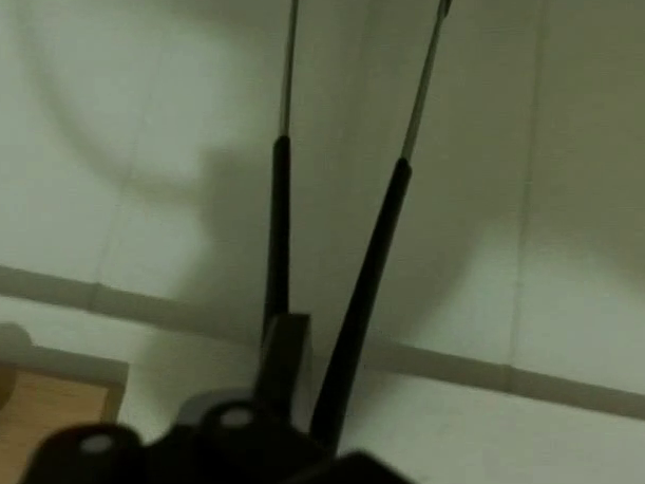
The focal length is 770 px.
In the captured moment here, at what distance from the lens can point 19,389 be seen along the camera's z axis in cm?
25.3

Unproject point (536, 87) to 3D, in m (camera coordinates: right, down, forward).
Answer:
(0.102, -0.073, 0.363)

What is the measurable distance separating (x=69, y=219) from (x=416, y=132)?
0.151 m

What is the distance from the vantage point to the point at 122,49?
0.342 meters

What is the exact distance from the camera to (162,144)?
329 mm

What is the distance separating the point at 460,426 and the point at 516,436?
0.022 m

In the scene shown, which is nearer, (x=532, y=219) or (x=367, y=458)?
(x=367, y=458)

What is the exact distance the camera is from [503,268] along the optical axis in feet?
1.084

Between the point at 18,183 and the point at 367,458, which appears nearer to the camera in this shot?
the point at 367,458

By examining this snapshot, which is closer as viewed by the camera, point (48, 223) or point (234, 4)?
point (48, 223)

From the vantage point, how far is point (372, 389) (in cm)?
28.8

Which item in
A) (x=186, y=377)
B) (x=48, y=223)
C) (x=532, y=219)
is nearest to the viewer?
(x=186, y=377)

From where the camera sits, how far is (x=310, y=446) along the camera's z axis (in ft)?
0.349

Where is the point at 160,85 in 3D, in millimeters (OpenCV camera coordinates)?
(-69, -67, 338)

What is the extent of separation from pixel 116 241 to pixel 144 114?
0.057 m

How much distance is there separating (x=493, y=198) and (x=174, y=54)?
0.503 feet

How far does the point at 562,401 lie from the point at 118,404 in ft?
0.574

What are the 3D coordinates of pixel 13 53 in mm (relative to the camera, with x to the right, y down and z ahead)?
(-129, -79, 334)

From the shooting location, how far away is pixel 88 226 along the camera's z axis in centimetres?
31.3

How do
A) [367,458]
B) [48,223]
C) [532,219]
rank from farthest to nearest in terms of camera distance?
[532,219] → [48,223] → [367,458]

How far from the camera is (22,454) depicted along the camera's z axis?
0.247 m

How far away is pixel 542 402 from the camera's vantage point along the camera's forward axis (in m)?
0.293

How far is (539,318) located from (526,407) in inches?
1.89
